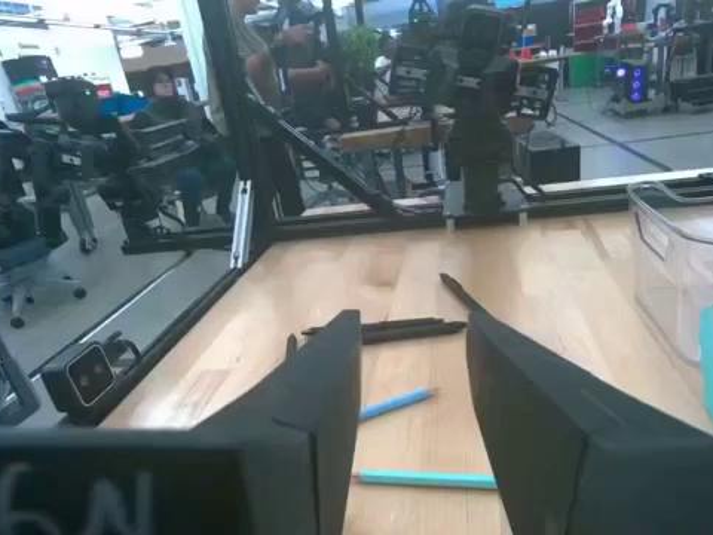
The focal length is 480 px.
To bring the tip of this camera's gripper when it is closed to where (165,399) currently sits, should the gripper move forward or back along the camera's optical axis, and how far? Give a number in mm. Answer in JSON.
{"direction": "forward", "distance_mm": 317}

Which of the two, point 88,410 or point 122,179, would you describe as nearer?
point 88,410

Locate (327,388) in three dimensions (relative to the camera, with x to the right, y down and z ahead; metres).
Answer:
(-0.004, 0.019, 0.073)

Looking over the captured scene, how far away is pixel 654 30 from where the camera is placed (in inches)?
167.63

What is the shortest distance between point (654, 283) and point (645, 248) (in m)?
0.03

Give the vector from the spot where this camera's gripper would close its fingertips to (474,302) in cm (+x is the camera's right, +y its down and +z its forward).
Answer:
(11.2, 1.8, 39.2)

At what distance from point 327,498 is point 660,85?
5.46 m

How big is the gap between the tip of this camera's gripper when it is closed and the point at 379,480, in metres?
0.23

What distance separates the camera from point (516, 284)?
52.7 cm

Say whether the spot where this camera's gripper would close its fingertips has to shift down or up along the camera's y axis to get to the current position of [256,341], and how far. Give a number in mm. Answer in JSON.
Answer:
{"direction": "down", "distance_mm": 58}

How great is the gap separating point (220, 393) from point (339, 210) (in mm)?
484

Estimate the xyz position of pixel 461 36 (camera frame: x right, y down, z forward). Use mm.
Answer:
(122, -268, 548)

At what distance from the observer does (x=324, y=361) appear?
0.08m

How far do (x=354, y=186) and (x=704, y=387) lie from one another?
1.808 feet

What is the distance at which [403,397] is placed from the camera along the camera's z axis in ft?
1.23

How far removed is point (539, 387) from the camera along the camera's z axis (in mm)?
68

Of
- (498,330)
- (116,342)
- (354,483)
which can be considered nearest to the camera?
(498,330)

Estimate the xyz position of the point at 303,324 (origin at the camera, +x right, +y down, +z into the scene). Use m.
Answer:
(-0.057, 0.062, 0.519)

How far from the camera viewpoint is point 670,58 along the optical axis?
14.149 ft

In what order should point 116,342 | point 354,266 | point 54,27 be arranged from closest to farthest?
point 116,342, point 354,266, point 54,27

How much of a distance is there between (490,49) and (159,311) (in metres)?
0.53

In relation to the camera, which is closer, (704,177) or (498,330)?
(498,330)

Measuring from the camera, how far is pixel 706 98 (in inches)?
171.20

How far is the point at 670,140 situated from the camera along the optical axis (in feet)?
11.96

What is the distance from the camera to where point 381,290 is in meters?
0.57

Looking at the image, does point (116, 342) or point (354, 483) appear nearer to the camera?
point (354, 483)

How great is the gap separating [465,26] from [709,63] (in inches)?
203.09
